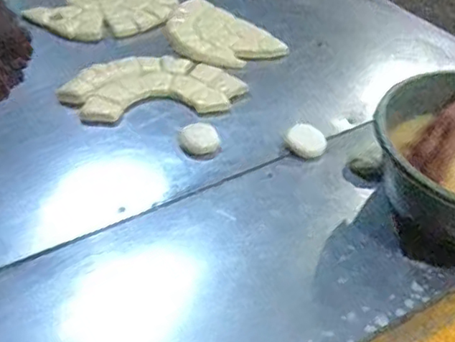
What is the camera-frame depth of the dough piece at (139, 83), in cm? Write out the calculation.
Edge pixels: (57, 100), (241, 80)
Physical span across the view ≈ 32.1 cm
Apparent span = √((241 - 57)² + (100 - 80)²) = 185 px
Focal length ≈ 560 px
Distance = focal length · physical span / apparent span = 560 · 32.1 / 185 = 97.2 cm
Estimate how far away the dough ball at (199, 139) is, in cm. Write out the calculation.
Edge pixels: (178, 139), (220, 139)
Physical span across the view ≈ 6.6 cm
Apparent span = 220 - 178 = 42 px
Distance = focal length · physical span / apparent span = 560 · 6.6 / 42 = 88.0 cm
